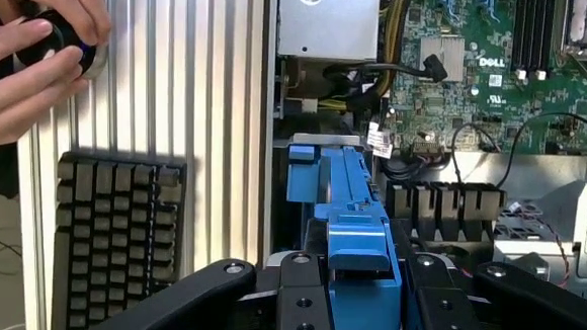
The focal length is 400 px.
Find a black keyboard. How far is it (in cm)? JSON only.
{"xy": [119, 208], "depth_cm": 39.6}
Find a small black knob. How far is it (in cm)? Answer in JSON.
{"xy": [64, 35], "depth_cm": 35.7}
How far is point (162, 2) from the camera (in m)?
0.41
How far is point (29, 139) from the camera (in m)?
0.42
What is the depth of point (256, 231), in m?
0.44
